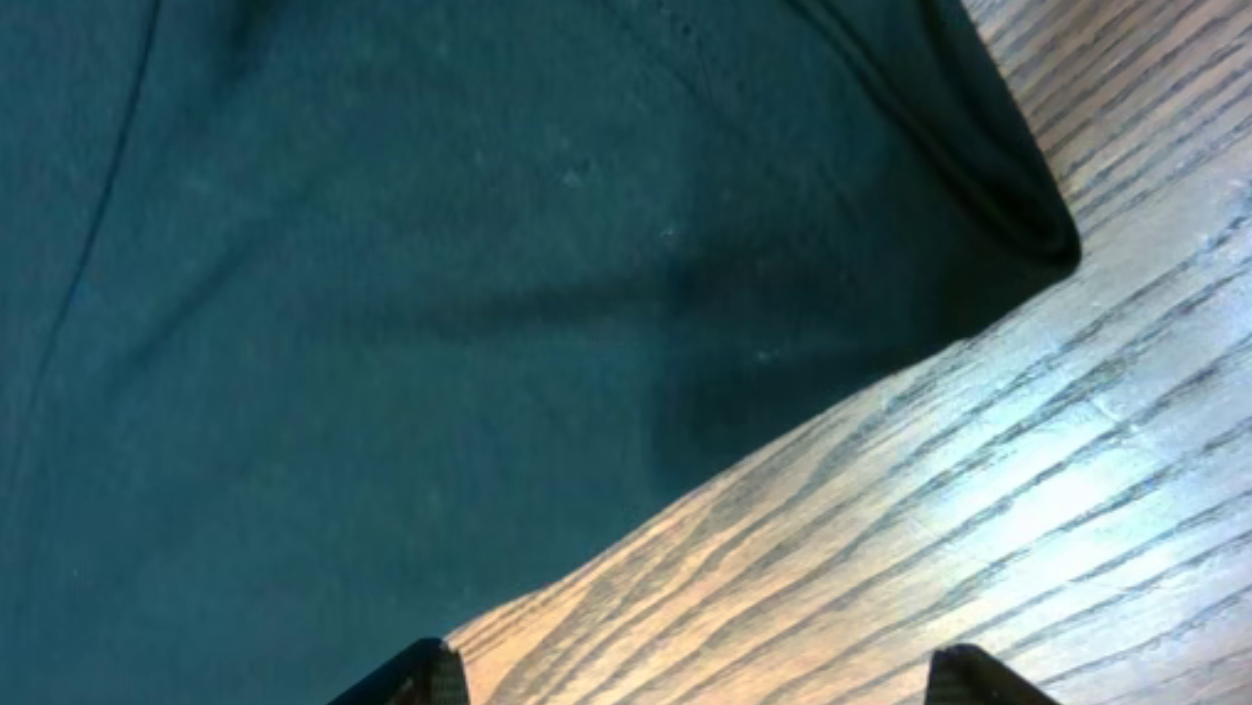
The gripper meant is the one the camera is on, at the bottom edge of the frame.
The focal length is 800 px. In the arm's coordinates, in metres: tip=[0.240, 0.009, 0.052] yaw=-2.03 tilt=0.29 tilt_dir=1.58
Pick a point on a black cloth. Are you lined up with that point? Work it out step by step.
Black cloth: at (422, 235)
Going straight down, the gripper lands at: (778, 418)
Error right in the image ≈ -0.066 m
Error up in the image ≈ 0.029 m
Image right, in the arm's axes = (cos(yaw), sin(yaw)) = (cos(-2.03), sin(-2.03)) = (-0.443, -0.896)
Image up, in the arm's axes = (-sin(yaw), cos(yaw)) = (0.896, -0.443)
Move = error right × image right + error up × image up = -0.066 × (-0.443, -0.896) + 0.029 × (0.896, -0.443) = (0.055, 0.046) m
Target = tip + move = (0.240, 0.009) + (0.055, 0.046) = (0.295, 0.055) m
Length of the move = √(0.055² + 0.046²) = 0.072 m
Lined up (within 0.02 m)? 0.072 ≥ 0.02, so no
